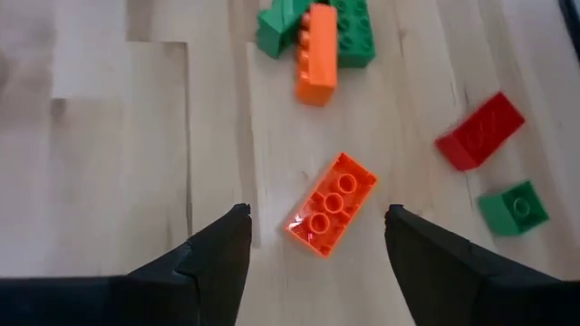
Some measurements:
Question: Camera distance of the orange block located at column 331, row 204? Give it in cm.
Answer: The depth is 19.3 centimeters.

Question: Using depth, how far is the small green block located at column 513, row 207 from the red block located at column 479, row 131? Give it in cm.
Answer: My estimate is 6.0 centimeters.

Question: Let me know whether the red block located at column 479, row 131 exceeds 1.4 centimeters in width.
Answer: Yes.

